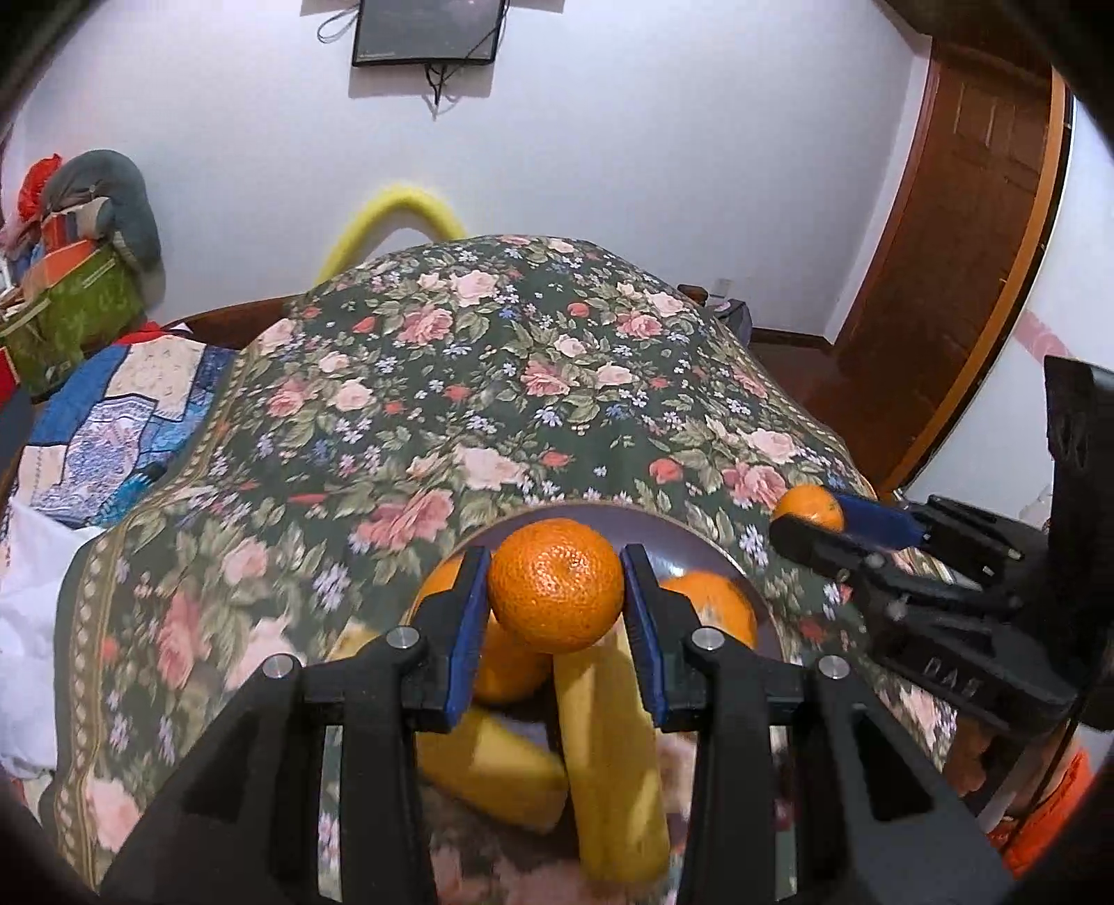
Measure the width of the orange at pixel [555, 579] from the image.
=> around 3.4 cm
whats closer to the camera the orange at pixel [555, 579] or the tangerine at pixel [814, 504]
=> the orange
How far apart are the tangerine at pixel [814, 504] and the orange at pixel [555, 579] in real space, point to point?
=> around 11.7 cm
